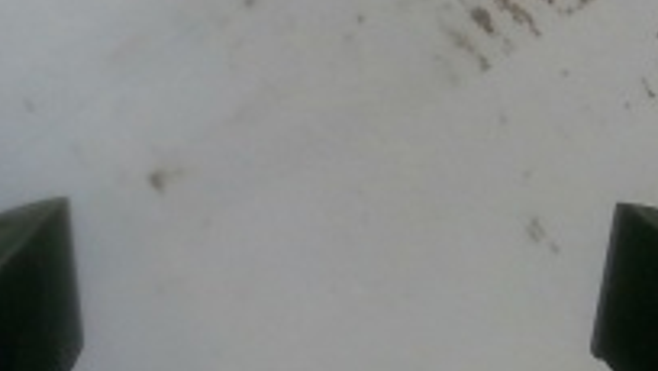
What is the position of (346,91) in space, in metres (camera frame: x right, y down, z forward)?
(0.006, -0.035, 0.265)

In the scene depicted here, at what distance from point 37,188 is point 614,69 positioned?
0.22 meters

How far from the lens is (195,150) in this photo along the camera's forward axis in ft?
0.87

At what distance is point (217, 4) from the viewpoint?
263 millimetres

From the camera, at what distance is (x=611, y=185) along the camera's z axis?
269 millimetres

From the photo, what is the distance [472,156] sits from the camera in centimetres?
26.7

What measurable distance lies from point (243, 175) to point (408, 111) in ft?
0.22

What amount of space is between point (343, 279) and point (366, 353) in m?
0.03

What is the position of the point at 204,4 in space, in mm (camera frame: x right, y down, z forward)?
(-47, -68, 263)

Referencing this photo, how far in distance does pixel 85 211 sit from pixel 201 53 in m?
0.08

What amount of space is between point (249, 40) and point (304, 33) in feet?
0.07

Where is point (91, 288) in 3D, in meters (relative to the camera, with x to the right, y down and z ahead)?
(-0.093, 0.040, 0.265)

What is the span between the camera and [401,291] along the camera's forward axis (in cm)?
26.8

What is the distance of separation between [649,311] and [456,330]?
0.584ft

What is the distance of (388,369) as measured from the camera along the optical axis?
26.9 centimetres

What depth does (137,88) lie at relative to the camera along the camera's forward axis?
10.35 inches

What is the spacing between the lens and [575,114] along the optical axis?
0.878ft

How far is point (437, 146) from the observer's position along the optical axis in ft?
0.88
